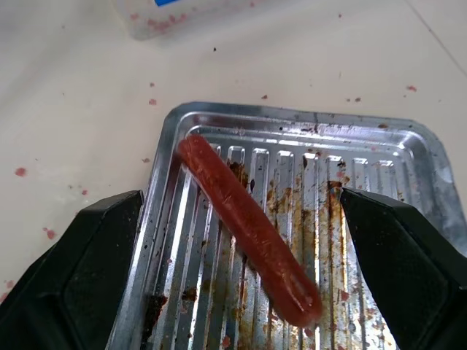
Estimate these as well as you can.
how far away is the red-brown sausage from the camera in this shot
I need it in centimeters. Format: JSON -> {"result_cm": 12.3}
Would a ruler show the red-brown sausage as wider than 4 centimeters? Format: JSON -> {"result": false}
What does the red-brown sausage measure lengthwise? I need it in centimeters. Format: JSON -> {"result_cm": 10.0}
